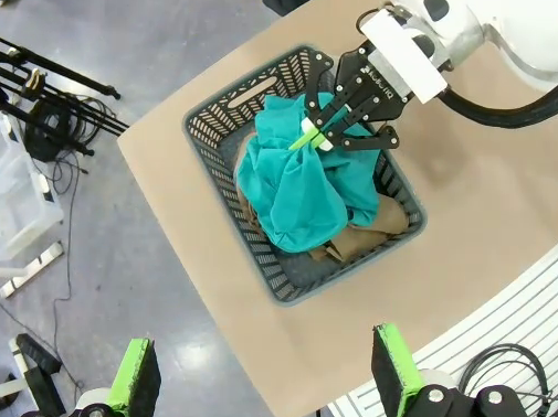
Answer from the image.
The tan garment at pixel (362, 242) closer than pixel (58, 329)?
=> Yes
Would pixel (318, 412) be more than 2 ft from the camera in this shot?
=> Yes
Out of pixel (294, 14) and pixel (212, 59), which is closer in?
=> Pixel (294, 14)
